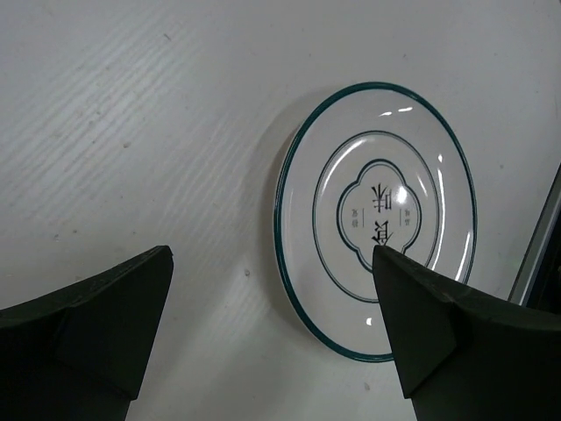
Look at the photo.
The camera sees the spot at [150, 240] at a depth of 0.159 metres.
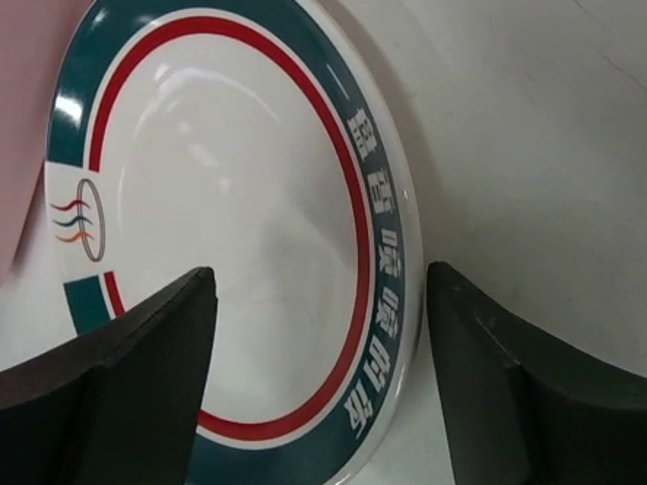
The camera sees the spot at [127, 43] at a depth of 0.202 metres.
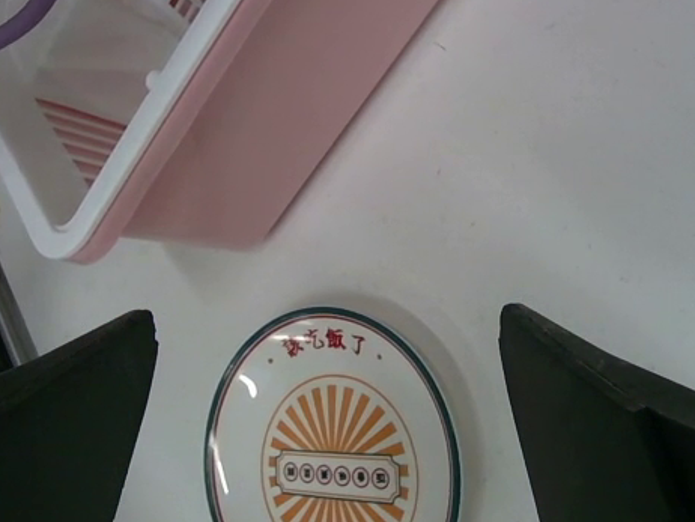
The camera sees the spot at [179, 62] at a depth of 0.260 metres.
